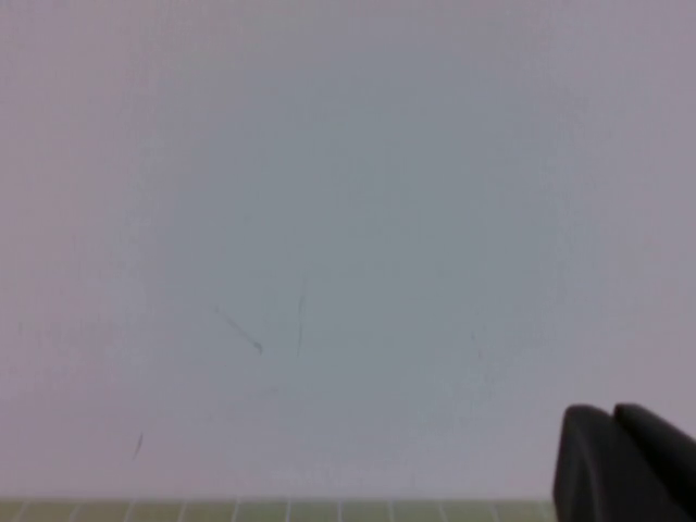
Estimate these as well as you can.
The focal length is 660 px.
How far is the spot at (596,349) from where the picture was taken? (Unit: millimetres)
562 millimetres
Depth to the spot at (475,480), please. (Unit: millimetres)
589 millimetres
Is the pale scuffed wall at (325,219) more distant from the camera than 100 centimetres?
no
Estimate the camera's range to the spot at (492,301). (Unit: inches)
21.5 inches
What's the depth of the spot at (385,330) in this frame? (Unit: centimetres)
54.9 centimetres
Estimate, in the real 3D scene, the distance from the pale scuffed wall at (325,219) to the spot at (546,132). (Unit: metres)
0.185 metres
